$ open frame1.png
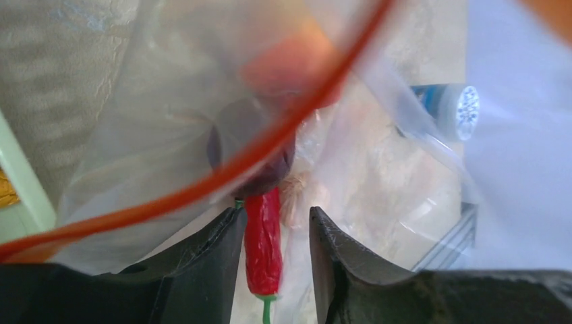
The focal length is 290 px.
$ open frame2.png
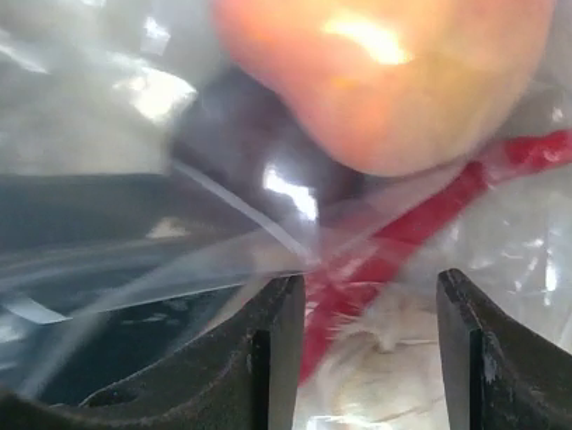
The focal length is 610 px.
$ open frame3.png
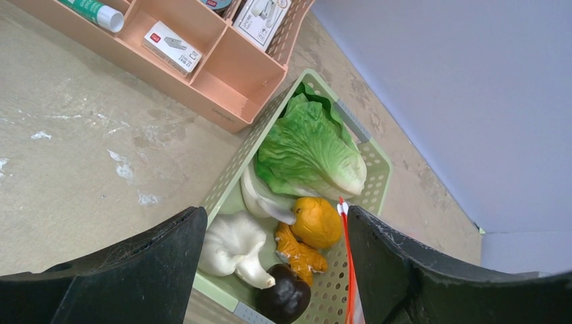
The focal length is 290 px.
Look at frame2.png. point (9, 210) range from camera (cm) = 19.2
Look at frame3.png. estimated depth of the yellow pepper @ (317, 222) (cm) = 37.0
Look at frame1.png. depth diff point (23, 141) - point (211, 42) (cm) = -5.3
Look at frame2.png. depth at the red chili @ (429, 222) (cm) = 17.9
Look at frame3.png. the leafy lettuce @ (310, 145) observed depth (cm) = 35.3
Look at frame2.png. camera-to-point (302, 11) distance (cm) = 13.2
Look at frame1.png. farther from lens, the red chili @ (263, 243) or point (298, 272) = point (298, 272)
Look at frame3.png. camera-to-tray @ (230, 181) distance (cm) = 27.9
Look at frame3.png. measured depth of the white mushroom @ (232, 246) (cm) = 31.9
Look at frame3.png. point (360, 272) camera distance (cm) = 12.2
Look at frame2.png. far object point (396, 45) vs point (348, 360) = point (348, 360)
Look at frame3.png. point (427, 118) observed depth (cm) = 65.1
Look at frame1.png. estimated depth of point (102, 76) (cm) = 16.1
